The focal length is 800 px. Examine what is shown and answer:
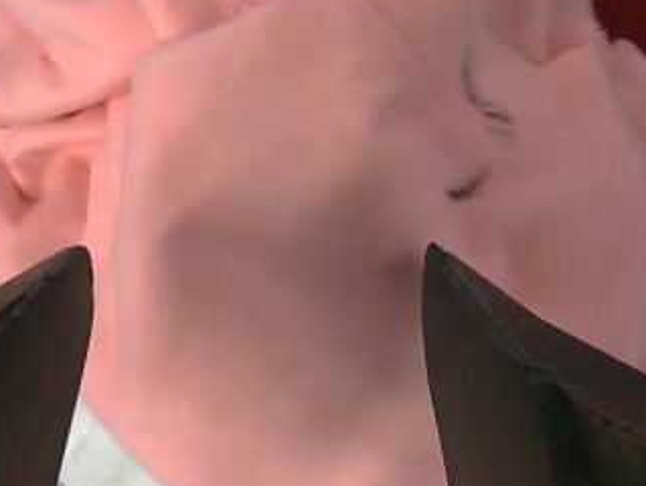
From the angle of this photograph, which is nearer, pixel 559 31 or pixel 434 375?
pixel 434 375

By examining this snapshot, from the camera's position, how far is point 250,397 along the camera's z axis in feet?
0.535

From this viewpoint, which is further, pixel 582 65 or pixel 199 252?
pixel 582 65

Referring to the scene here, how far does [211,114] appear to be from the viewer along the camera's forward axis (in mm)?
154

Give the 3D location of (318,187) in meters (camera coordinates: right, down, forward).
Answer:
(-0.001, -0.011, 0.155)

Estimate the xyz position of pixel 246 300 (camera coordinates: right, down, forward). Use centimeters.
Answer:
(-1.5, 1.1, 15.8)

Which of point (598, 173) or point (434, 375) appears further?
point (598, 173)

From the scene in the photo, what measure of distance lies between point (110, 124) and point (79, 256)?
87mm

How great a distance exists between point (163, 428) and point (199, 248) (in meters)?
0.039

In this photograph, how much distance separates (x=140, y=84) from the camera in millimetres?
159

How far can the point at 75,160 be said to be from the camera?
236mm

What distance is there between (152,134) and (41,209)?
0.320 feet

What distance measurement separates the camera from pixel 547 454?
81 mm

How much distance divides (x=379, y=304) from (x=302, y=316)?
0.052ft

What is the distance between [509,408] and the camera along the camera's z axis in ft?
0.307

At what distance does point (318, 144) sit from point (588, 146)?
6.4 cm

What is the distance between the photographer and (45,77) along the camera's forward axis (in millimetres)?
224

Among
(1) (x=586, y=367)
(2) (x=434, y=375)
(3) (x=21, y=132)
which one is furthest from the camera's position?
(3) (x=21, y=132)

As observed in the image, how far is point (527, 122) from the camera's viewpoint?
175 millimetres

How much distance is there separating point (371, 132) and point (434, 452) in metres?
0.066

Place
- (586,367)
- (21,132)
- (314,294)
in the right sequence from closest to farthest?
1. (586,367)
2. (314,294)
3. (21,132)

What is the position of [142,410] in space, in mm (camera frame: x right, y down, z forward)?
(-37, 34, 165)

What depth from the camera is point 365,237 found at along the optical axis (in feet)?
0.522
